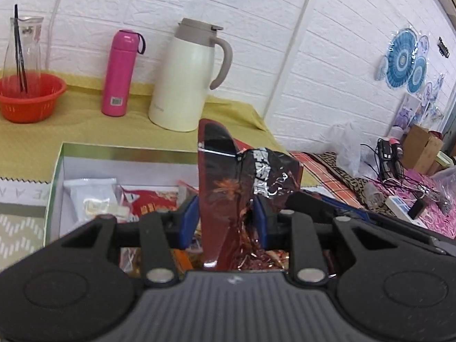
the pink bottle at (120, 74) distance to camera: 51.9 cm.
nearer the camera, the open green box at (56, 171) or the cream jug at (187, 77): The open green box.
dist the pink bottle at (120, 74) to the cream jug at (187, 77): 15.3 cm.
